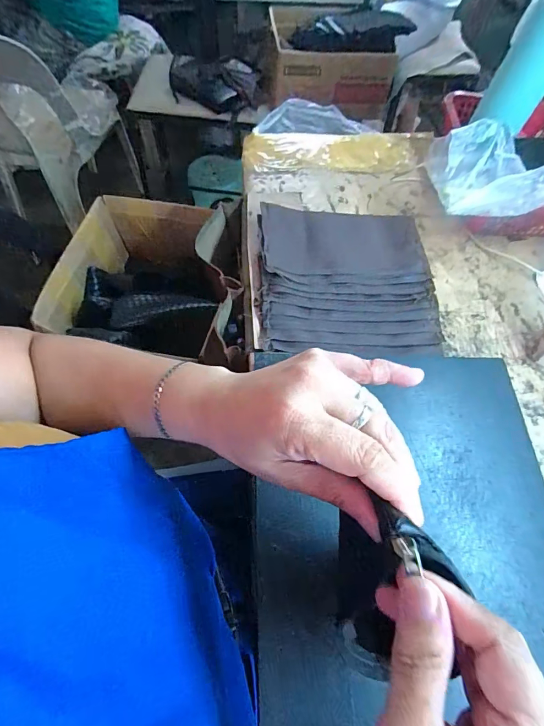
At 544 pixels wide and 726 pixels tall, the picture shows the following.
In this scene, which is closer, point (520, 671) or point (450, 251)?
point (520, 671)

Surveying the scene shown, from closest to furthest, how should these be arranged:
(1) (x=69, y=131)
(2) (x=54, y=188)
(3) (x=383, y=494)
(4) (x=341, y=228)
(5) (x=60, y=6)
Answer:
1. (3) (x=383, y=494)
2. (4) (x=341, y=228)
3. (1) (x=69, y=131)
4. (2) (x=54, y=188)
5. (5) (x=60, y=6)

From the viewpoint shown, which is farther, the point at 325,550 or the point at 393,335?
the point at 393,335

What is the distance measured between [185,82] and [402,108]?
0.987 m

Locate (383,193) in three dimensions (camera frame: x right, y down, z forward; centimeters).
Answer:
(18.3, -27.2, 67.3)

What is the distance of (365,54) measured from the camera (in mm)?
1258

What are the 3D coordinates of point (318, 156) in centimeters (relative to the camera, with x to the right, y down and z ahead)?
(7.9, -34.8, 70.8)

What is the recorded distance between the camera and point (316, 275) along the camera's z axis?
54.5 centimetres

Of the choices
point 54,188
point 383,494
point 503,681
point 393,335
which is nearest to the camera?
point 503,681

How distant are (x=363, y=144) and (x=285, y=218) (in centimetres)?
28.8

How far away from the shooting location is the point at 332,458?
0.170 metres

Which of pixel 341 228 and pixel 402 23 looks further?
pixel 402 23

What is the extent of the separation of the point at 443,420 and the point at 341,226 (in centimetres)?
32.6

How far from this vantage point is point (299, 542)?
13.87 inches

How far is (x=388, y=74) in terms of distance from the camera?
130.5 cm

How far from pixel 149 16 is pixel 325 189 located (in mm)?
2157

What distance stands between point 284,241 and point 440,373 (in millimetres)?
274

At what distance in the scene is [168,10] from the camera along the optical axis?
2095 millimetres

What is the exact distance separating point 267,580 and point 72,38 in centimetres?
219.4

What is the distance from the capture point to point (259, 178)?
0.666 metres

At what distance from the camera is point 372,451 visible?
170 millimetres

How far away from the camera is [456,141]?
52.1cm

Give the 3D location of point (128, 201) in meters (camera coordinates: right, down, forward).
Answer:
(-0.331, -0.363, 0.930)
